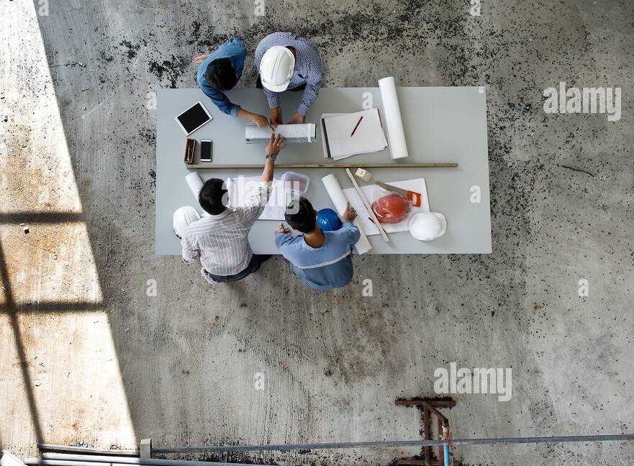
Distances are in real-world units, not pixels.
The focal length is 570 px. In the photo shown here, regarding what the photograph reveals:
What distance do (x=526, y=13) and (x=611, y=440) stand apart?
11.0 ft

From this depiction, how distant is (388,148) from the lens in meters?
3.54

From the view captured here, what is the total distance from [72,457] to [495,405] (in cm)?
321

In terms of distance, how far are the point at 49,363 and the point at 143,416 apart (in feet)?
2.73

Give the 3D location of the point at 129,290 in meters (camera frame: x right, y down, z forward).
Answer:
(-1.46, 0.45, 4.30)

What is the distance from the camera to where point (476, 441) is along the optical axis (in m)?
3.84

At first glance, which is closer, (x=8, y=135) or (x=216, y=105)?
(x=216, y=105)

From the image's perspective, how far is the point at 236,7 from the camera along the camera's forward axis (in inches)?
179

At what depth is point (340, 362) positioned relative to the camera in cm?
441

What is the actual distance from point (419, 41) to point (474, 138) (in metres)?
1.42

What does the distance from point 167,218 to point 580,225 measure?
10.4ft

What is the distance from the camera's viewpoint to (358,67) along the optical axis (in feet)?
15.0

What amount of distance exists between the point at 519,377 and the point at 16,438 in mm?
3852

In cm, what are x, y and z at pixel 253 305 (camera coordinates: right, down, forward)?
(-50, 56, 439)

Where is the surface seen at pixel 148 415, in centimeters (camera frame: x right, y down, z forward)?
(-128, 139, 423)

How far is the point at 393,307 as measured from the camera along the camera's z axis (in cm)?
448

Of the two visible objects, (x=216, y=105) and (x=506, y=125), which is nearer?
(x=216, y=105)

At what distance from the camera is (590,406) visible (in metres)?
4.52

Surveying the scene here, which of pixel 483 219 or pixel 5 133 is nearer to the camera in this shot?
pixel 483 219

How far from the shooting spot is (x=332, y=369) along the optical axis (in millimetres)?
4397

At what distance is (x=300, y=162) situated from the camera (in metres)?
3.48
